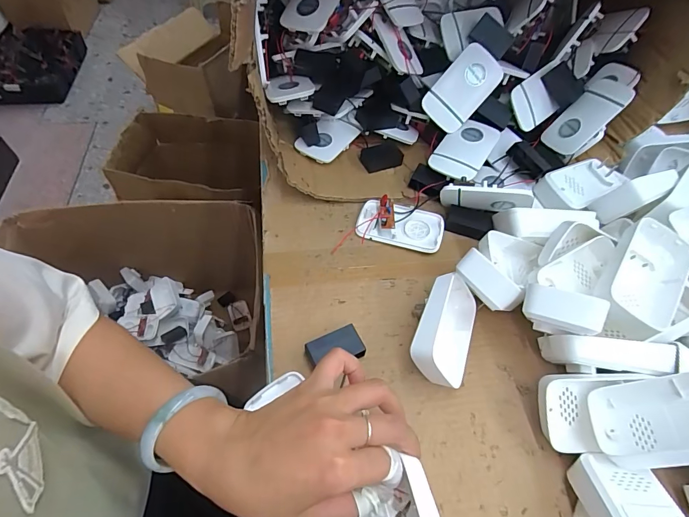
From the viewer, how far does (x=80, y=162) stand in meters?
1.53

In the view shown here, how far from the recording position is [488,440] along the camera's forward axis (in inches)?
12.72

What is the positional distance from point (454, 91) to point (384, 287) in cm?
26.2

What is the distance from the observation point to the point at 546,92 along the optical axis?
501 millimetres

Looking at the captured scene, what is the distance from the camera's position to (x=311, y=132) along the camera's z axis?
491 millimetres

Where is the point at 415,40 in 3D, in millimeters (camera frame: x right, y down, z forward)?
(92, -280, 495)

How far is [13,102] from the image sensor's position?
1697mm

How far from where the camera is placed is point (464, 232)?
44.9cm

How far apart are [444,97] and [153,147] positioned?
1.09 m

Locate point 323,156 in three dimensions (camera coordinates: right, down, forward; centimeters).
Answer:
(-2.6, -12.8, 48.4)

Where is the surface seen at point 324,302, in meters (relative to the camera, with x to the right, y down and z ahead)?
(-0.020, 0.044, 0.388)

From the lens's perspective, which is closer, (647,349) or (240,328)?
(647,349)

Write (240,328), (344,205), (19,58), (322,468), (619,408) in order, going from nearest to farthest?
(322,468) < (619,408) < (344,205) < (240,328) < (19,58)

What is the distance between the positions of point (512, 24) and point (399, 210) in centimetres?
28.2

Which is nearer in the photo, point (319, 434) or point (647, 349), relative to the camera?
point (319, 434)

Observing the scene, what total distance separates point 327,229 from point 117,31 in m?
2.51

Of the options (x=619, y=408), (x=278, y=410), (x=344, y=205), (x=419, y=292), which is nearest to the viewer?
(x=278, y=410)

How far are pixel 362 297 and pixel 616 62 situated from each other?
1.502ft

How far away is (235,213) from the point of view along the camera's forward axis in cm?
95.9

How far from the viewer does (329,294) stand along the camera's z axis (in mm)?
393

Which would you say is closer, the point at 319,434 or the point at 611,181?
the point at 319,434

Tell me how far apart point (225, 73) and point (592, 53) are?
3.770 ft

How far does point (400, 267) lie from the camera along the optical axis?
0.42m
